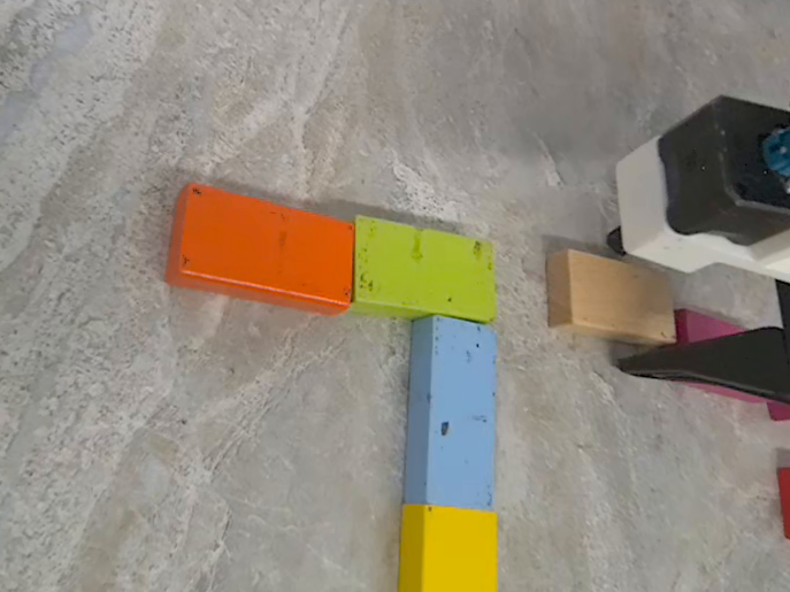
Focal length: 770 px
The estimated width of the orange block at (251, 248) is 30 mm.
